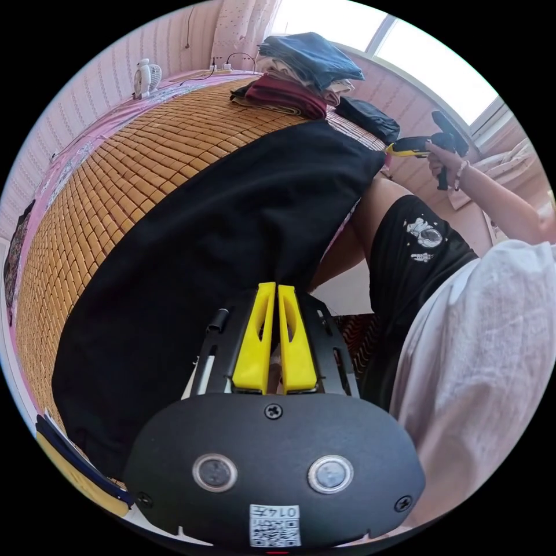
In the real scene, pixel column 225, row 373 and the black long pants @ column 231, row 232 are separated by 191 mm, point to point.
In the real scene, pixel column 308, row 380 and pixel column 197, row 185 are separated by 304 mm, point to point.
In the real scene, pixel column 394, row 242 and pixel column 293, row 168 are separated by 229 mm, point to point.
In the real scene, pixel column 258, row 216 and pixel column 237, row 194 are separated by 51 mm, point to point.
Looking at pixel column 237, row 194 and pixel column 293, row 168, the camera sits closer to pixel column 237, row 194.
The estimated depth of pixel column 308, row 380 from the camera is 61 mm.
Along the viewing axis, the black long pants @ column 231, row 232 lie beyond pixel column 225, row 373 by 151 mm.
